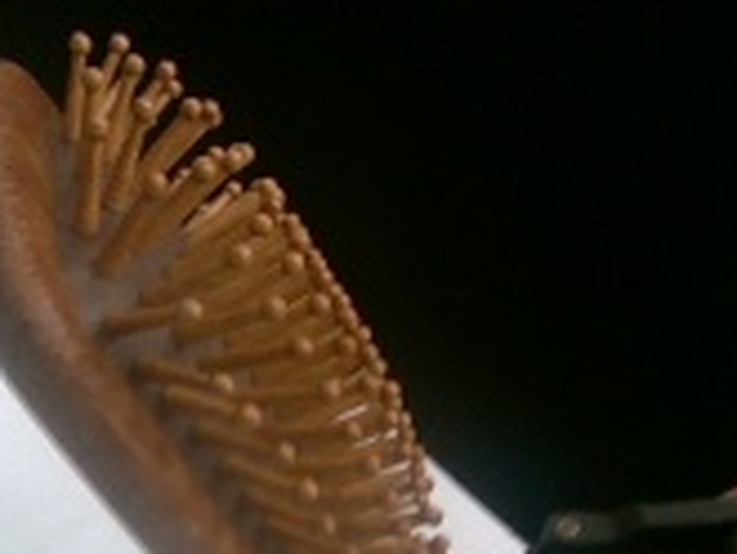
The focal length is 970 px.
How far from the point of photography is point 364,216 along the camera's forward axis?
1214 millimetres

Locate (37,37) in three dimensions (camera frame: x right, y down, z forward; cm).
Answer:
(-47.5, -34.6, 136.3)

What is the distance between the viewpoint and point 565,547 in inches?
9.56

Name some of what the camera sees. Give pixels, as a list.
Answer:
- hairbrush [194, 386]

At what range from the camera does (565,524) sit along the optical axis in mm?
246

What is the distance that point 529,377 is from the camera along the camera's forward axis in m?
1.181

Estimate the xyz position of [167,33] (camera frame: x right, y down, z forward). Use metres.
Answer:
(-0.266, -0.319, 1.275)

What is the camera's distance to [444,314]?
1.202 m

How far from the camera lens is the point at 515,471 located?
1.218 m

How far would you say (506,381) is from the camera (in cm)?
119.3

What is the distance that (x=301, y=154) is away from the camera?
1.227 metres
